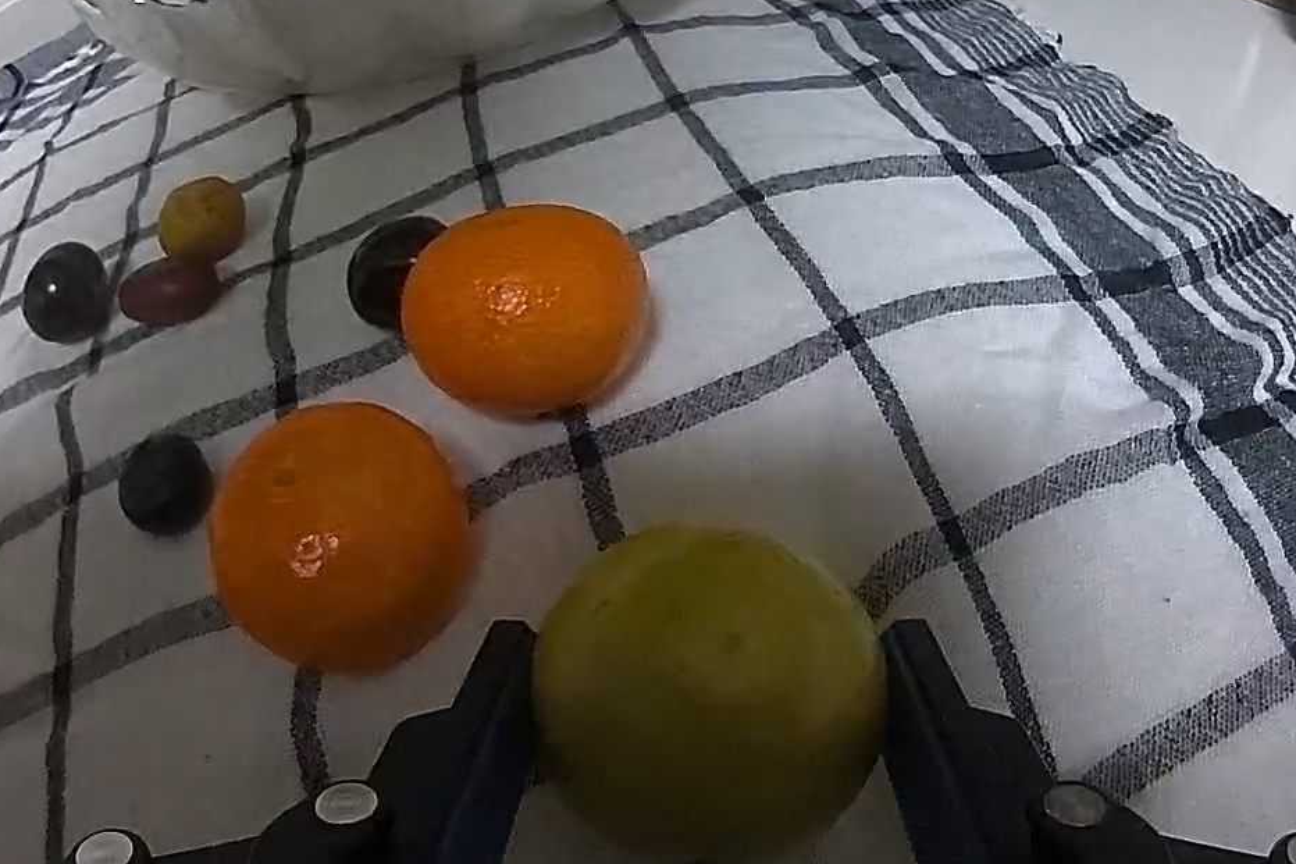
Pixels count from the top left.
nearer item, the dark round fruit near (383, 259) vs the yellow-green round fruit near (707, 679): the yellow-green round fruit
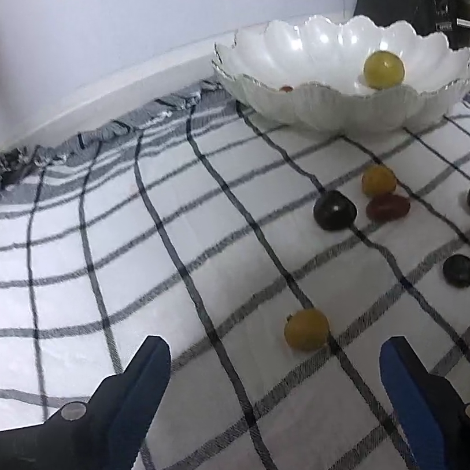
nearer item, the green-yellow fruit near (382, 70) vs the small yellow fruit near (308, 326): the small yellow fruit
